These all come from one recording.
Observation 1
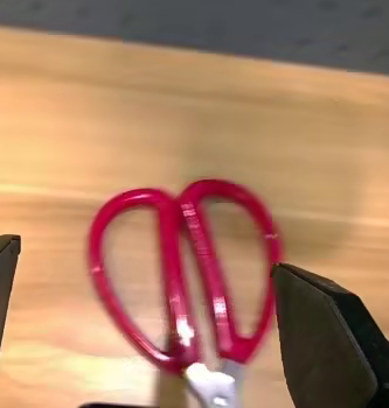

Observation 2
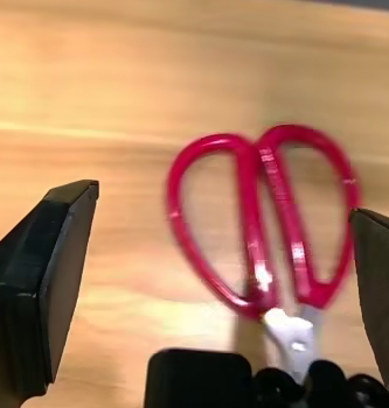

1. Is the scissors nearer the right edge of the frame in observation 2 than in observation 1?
yes
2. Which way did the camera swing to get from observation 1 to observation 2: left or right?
left
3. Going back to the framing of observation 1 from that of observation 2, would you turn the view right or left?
right
